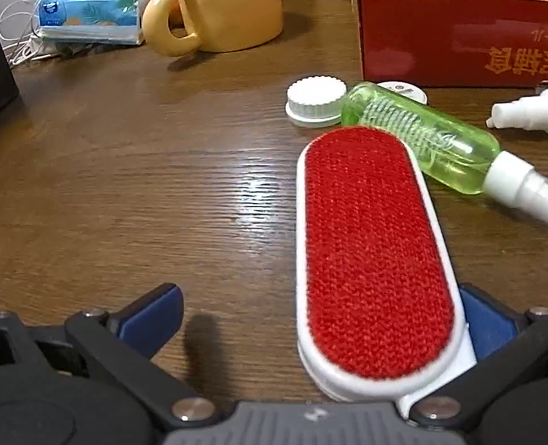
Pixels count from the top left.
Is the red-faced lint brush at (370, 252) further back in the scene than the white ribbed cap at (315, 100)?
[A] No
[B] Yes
A
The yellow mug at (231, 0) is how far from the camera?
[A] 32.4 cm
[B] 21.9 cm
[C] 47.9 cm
A
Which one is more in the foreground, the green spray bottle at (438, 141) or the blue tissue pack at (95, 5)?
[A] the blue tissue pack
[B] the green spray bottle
B
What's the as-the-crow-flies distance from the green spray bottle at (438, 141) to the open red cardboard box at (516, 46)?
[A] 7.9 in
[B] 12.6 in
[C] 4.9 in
C
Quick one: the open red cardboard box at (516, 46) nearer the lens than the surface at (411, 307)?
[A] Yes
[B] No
B
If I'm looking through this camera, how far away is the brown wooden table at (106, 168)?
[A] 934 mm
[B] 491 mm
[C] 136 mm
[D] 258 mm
D
